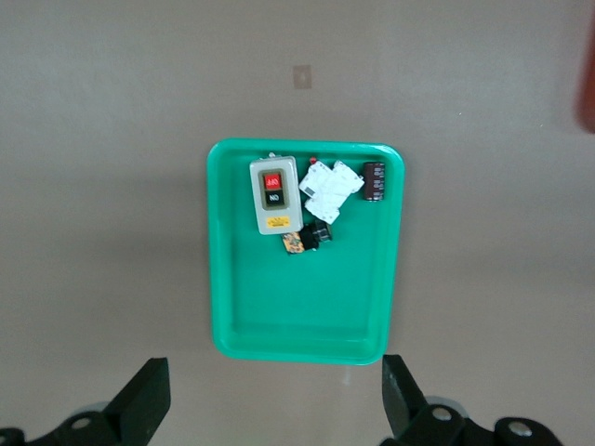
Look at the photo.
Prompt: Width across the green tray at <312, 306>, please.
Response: 26.4 centimetres

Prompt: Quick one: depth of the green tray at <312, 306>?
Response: 56.0 centimetres

